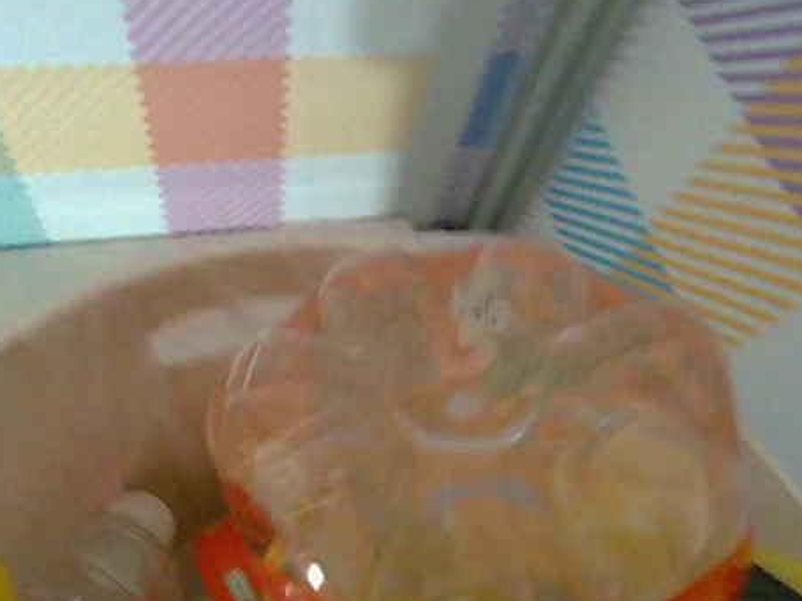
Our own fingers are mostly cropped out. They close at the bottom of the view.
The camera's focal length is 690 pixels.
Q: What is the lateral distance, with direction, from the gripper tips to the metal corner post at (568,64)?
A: 12.8 centimeters to the right
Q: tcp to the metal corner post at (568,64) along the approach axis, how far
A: 37.2 centimeters
